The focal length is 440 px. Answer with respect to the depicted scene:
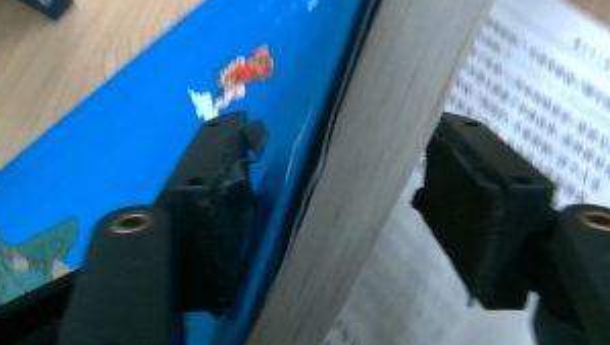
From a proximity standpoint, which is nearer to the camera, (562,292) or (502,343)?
(562,292)

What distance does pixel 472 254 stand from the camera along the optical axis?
0.273 ft

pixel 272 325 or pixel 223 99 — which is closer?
pixel 272 325

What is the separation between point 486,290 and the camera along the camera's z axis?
8.1 centimetres

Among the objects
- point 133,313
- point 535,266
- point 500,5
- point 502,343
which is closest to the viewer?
point 133,313

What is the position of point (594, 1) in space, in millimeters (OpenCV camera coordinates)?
(119, -71, 178)

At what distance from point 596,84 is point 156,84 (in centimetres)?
16.9

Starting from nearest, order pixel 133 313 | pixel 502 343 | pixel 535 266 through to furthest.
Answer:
pixel 133 313, pixel 535 266, pixel 502 343

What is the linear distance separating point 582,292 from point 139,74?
0.544 ft

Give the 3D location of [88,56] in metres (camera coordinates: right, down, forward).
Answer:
(-0.114, -0.061, 0.231)

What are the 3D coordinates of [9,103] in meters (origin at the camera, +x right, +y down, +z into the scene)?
(-0.155, -0.036, 0.231)

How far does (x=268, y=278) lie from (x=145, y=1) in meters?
0.20

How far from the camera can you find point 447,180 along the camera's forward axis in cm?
9.1

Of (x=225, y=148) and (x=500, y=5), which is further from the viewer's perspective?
(x=500, y=5)

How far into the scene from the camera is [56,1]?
0.784 feet

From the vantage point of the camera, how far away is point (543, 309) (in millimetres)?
76

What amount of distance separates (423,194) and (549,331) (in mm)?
40

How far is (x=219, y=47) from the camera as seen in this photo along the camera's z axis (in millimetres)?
169

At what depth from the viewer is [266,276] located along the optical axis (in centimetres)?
8.5

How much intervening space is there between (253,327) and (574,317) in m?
0.05

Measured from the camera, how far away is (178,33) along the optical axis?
0.18 meters

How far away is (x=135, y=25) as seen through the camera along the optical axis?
0.23m

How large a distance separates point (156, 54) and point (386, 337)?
0.14 meters
